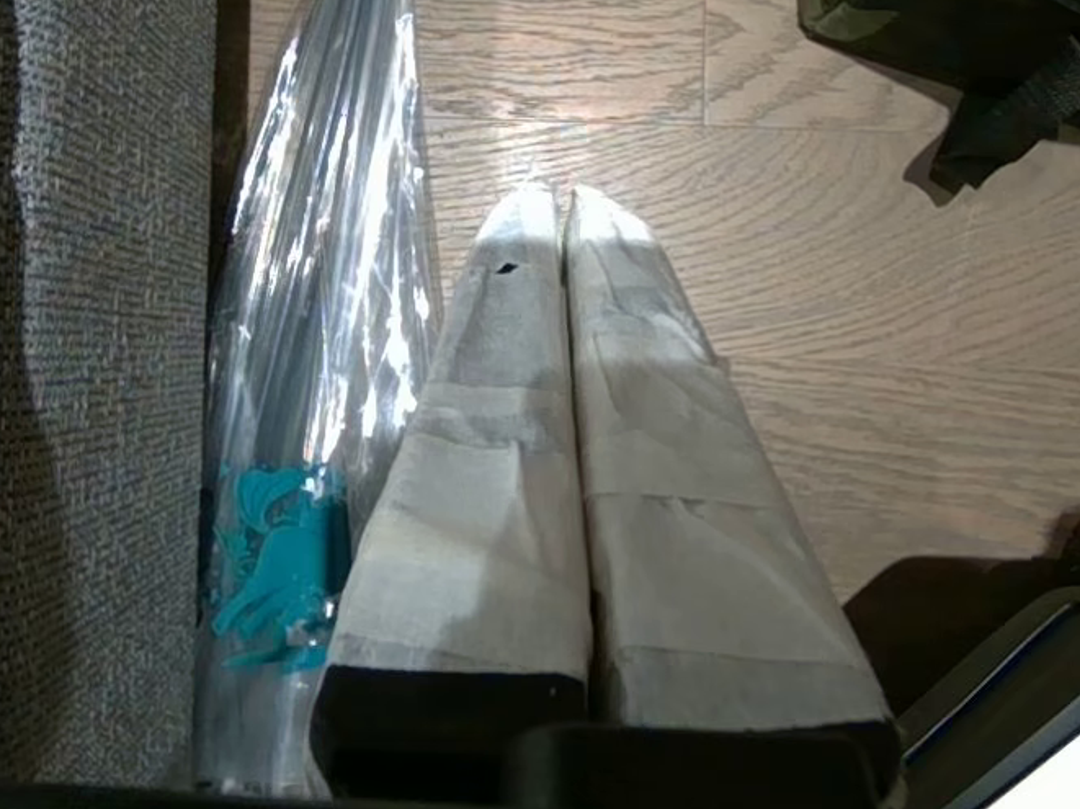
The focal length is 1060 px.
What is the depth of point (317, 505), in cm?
52.1
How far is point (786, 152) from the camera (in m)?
0.613
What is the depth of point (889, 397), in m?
0.605
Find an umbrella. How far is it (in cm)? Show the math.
Position in the image: (321, 319)
Edges: (231, 245), (433, 272)
Size in pixels = sqrt((433 - 231)^2 + (272 - 245)^2) = 204 px
True size: about 11.3 cm
Distance from the camera = focal length * true size / size in pixels = 1060 * 11.3 / 204 = 58.7 cm
